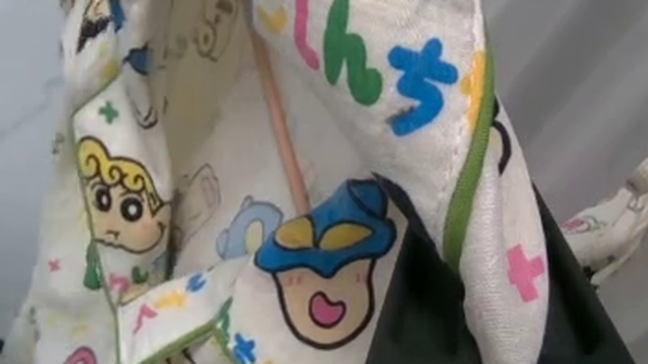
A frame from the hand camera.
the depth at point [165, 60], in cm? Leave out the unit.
23.4
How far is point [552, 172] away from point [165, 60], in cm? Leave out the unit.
134.2
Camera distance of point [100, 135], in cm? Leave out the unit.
25.3
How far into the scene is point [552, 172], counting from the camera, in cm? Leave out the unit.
142.1
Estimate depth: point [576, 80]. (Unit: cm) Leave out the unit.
132.9
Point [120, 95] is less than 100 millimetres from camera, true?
no
